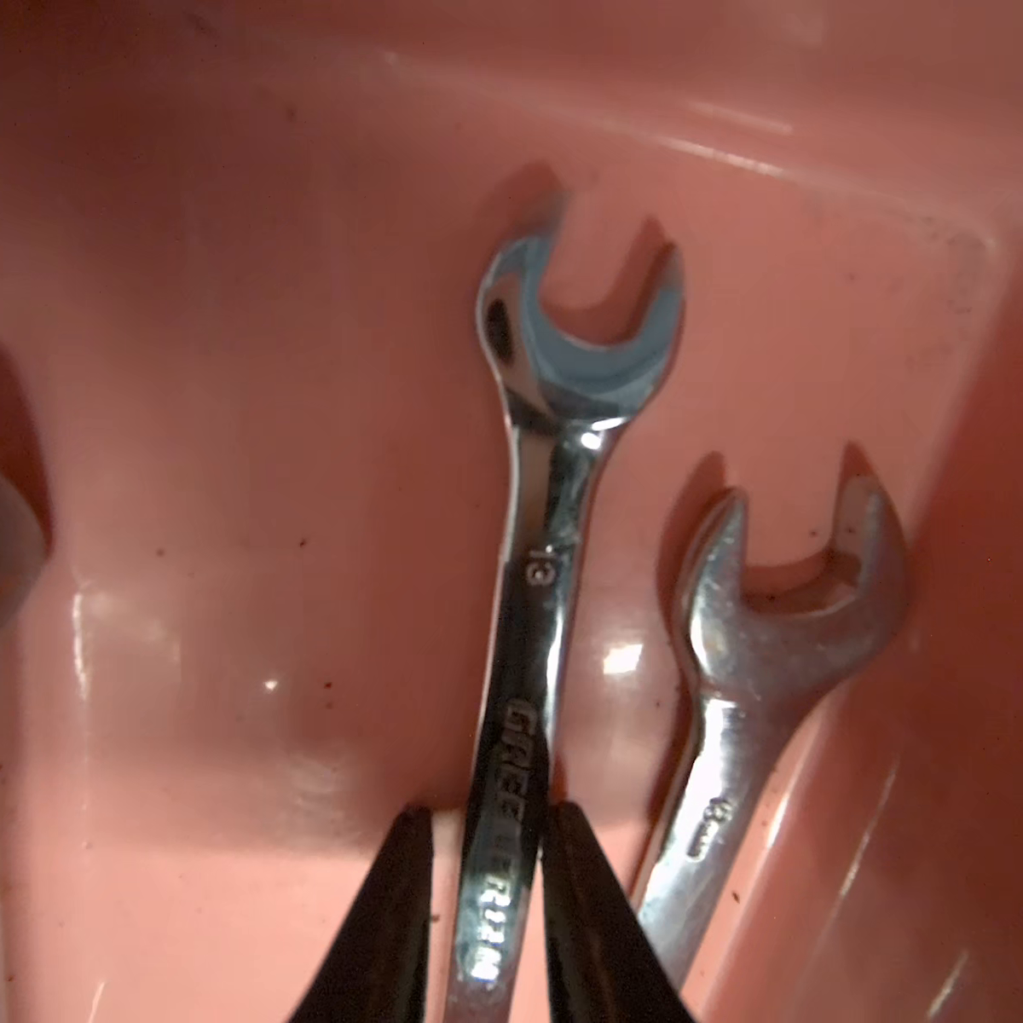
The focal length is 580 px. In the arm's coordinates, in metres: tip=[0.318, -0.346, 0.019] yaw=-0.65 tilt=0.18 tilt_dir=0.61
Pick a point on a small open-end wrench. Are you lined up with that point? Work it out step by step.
Small open-end wrench: at (764, 662)
Going straight down, the gripper lands at: (489, 831)
Offset right in the picture ≈ 0.041 m
Offset up in the picture ≈ 0.031 m
Picture right, in the arm's axes = (cos(yaw), sin(yaw)) = (cos(-0.65), sin(-0.65)) = (0.796, -0.605)
Picture up, in the arm's axes = (-sin(yaw), cos(yaw)) = (0.605, 0.796)
Move = offset right × picture right + offset up × picture up = 0.041 × (0.796, -0.605) + 0.031 × (0.605, 0.796) = (0.051, 0.000) m
Target = tip + move = (0.318, -0.346) + (0.051, 0.000) = (0.369, -0.346) m
Length of the move = √(0.051² + 0.000²) = 0.051 m
Lined up (within 0.02 m)? 0.051 ≥ 0.02, so no
